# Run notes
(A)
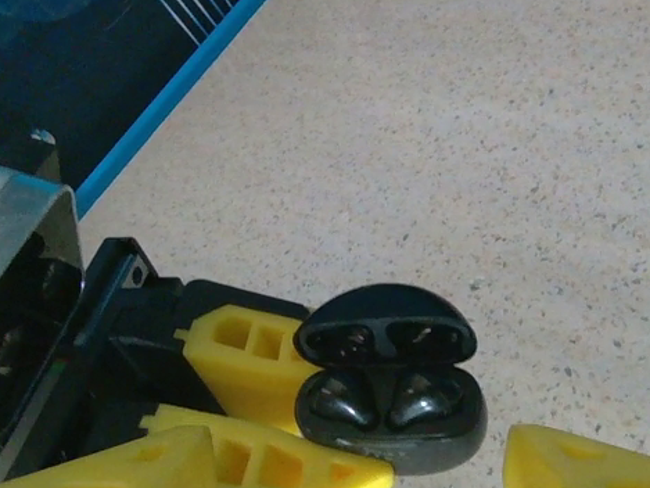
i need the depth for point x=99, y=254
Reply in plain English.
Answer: About 0.180 m.
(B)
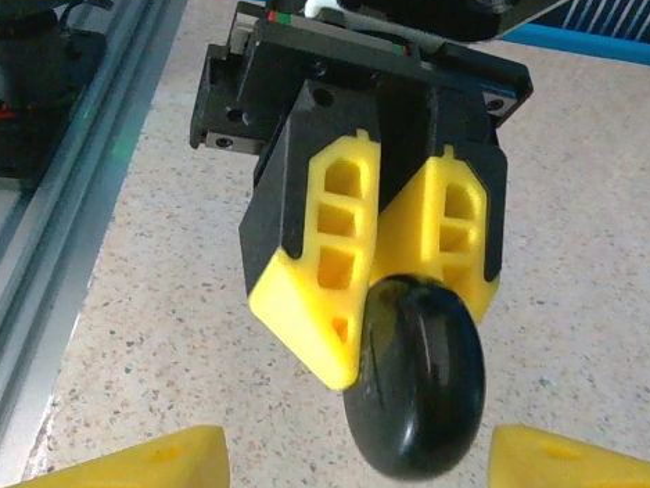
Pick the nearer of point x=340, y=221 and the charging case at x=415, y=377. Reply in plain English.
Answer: The charging case at x=415, y=377 is closer.
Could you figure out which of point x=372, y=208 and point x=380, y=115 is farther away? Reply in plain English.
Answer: Point x=380, y=115 is deeper.
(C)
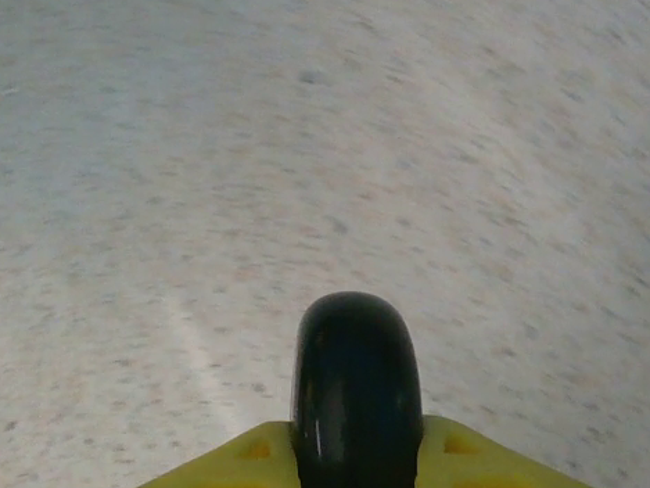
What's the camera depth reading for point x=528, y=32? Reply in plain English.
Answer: About 0.211 m.
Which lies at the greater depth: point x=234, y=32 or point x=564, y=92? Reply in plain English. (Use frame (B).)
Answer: The more distant is point x=564, y=92.
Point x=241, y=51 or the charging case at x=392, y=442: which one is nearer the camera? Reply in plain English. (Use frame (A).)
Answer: It looks like the charging case at x=392, y=442 is nearer.
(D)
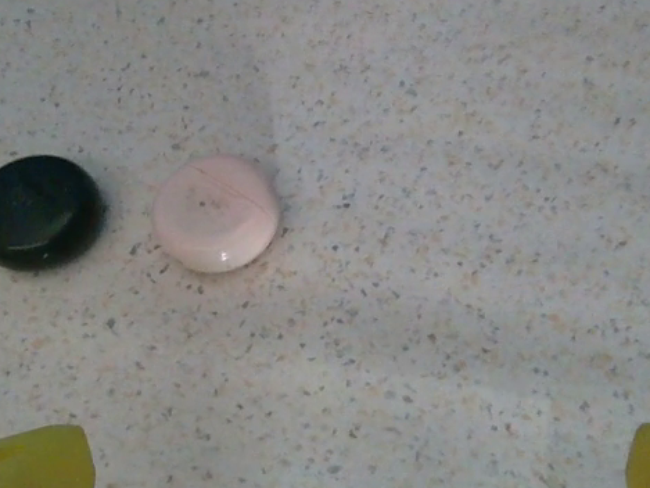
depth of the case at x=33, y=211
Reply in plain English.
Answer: Looks like 0.213 m.
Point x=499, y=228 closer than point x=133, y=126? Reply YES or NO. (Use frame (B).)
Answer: YES
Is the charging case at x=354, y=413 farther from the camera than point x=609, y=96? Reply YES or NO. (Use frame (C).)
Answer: NO
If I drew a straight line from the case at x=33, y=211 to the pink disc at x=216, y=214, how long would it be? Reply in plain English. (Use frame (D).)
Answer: My estimate is 0.072 m.
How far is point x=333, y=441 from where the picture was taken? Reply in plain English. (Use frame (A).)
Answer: Close to 0.133 m.
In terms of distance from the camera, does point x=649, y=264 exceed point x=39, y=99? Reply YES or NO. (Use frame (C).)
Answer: NO
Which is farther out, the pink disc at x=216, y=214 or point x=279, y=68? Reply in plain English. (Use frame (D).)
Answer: Looks like point x=279, y=68.
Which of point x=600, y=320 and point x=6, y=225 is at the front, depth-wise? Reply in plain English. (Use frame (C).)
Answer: That's point x=600, y=320.
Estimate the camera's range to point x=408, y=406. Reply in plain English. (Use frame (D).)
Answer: Roughly 0.186 m from the viewpoint.
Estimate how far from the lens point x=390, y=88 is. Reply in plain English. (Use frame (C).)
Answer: That's 0.229 m.
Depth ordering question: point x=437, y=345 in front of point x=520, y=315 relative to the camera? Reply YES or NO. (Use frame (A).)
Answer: YES
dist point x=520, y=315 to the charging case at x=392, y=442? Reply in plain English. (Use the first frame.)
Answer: ~0.179 m
